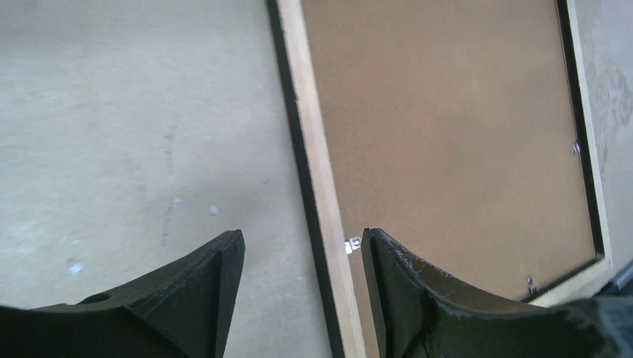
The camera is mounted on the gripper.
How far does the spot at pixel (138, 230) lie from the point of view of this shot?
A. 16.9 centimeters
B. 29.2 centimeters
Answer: A
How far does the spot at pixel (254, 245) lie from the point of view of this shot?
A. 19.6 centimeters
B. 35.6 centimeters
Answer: A
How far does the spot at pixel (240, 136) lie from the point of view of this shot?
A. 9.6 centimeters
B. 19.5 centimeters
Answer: B
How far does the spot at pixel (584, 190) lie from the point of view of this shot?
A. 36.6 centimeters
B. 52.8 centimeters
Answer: A
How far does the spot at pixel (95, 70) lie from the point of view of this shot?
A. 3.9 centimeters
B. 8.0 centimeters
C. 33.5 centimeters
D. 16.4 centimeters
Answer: D
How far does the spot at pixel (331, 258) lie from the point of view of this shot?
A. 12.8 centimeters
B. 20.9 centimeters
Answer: B
